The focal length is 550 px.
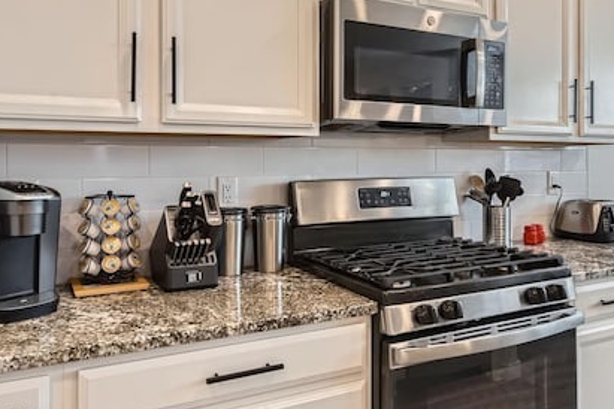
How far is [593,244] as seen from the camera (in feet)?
8.06

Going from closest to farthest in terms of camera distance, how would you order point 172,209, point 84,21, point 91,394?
point 91,394 < point 84,21 < point 172,209

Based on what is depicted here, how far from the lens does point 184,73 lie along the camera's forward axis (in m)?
1.58

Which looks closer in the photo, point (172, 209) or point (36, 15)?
point (36, 15)

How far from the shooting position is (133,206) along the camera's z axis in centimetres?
173

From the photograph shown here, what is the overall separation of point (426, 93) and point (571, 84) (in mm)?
798

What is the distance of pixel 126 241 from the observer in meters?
1.71

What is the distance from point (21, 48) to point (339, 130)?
44.2 inches

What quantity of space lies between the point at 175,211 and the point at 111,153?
1.01ft

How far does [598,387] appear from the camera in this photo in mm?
1976

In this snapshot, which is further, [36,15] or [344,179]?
[344,179]

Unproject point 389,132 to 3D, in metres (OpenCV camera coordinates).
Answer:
(0.34, -0.30, 2.21)

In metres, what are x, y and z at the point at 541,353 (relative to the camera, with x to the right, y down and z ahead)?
(0.75, 0.47, 1.75)

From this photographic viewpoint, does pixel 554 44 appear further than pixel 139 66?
Yes

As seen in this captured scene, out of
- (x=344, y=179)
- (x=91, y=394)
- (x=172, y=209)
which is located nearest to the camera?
(x=91, y=394)

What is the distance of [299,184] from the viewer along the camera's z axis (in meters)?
2.05

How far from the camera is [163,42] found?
5.08 feet

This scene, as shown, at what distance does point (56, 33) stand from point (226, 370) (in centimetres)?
97

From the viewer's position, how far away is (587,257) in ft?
7.05

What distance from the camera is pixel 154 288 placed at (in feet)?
5.49

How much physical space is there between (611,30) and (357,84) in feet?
4.54

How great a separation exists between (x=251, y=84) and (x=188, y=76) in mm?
195

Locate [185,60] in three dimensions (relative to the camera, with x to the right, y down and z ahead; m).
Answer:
(-0.35, -0.42, 1.58)
